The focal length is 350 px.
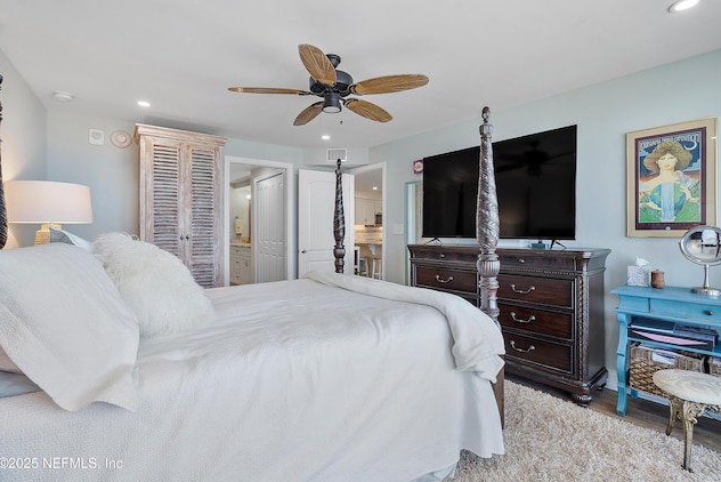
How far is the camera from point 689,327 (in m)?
2.25

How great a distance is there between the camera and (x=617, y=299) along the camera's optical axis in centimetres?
275

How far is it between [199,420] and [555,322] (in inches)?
96.7

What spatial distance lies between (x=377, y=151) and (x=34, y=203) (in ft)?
12.2

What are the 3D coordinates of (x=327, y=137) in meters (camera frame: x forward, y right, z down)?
(4.56, -0.42, -1.34)

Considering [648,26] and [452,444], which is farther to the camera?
[648,26]

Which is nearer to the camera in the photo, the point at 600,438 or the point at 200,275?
the point at 600,438

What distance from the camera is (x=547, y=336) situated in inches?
103

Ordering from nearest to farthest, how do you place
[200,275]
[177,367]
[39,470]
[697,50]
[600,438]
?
[39,470] < [177,367] < [600,438] < [697,50] < [200,275]

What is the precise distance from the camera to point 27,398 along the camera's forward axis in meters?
0.85

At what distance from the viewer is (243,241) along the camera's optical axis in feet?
26.1

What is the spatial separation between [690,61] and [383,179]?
3.18 m

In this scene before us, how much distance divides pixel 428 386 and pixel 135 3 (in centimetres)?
243

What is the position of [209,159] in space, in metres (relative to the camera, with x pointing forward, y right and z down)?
(3.93, -1.70, -0.91)

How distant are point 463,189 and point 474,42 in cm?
151

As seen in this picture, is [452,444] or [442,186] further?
[442,186]

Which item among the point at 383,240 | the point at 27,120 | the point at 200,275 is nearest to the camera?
the point at 27,120

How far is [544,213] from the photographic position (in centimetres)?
292

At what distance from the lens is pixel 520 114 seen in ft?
10.9

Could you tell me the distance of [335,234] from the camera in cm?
317

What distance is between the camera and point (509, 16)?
6.48ft

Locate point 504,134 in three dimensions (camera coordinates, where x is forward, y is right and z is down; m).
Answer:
(3.45, 1.43, -1.05)

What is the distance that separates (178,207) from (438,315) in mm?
3206
